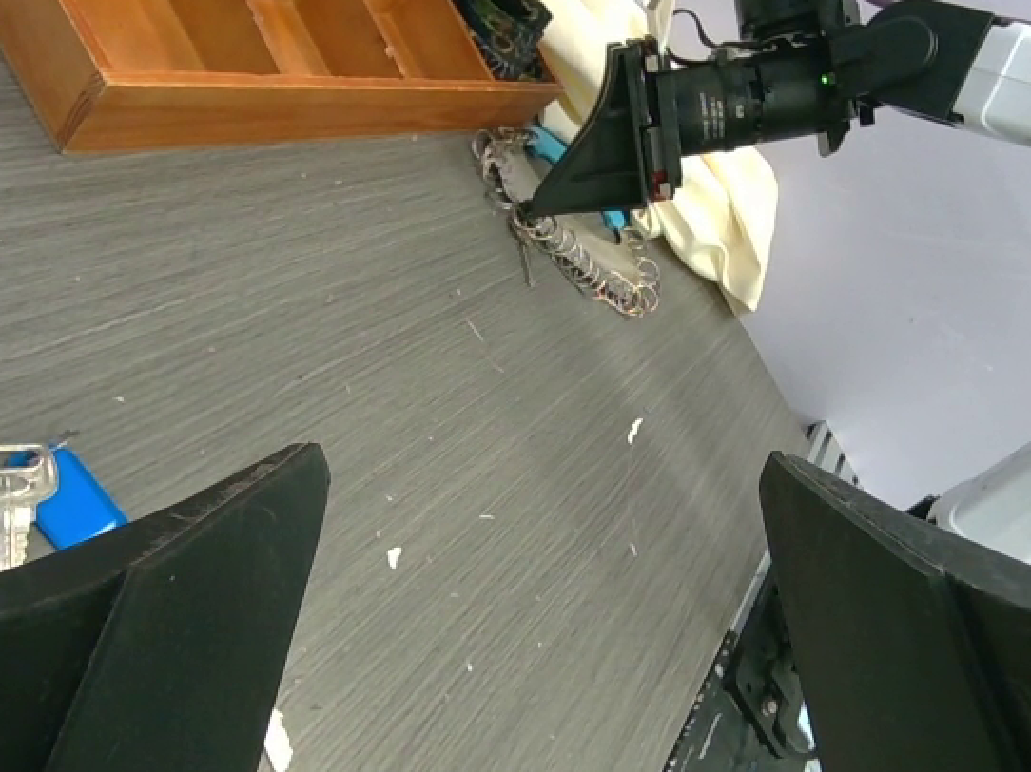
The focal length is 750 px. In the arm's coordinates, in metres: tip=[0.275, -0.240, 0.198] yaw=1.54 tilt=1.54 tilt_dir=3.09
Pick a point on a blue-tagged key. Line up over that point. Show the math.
Blue-tagged key: at (80, 512)
Spot straight below the gripper: (167, 655)
Offset right in the image ≈ -0.044 m
Offset up in the image ≈ 0.036 m
Image right, in the arm's axes = (cos(yaw), sin(yaw)) = (cos(1.54), sin(1.54)) = (0.031, 1.000)
Image up, in the arm's axes = (-sin(yaw), cos(yaw)) = (-1.000, 0.031)
Move = offset right · image right + offset up · image up = -0.044 · (0.031, 1.000) + 0.036 · (-1.000, 0.031) = (-0.037, -0.043) m
Target = tip + move = (0.275, -0.240) + (-0.037, -0.043) = (0.238, -0.283) m
Length of the move = √((-0.037)² + (-0.043)²) = 0.057 m
Already lined up (within 0.02 m)? 0.057 ≥ 0.02, so no
